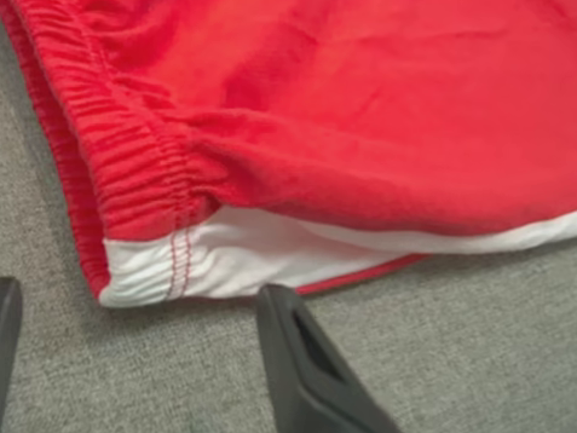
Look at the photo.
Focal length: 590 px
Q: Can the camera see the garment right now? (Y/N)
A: Y
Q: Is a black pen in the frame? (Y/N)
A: N
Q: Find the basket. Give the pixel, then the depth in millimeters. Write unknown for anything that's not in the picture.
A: unknown
